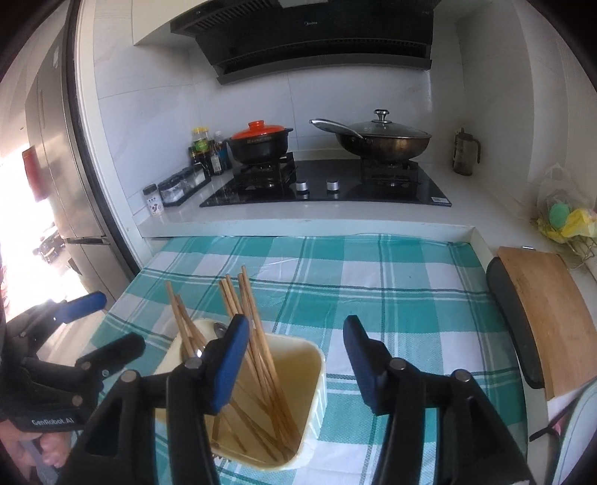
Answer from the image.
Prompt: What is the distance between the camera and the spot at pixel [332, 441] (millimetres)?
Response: Its depth is about 212 mm.

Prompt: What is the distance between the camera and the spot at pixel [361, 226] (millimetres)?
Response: Its depth is about 506 mm.

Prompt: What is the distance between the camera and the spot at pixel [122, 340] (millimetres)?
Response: Its depth is about 107 mm.

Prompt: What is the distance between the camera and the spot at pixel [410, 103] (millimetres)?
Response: Its depth is about 714 mm.

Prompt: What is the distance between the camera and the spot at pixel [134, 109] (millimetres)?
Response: Its depth is about 557 mm.

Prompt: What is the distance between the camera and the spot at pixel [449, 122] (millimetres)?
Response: Its depth is about 699 mm.

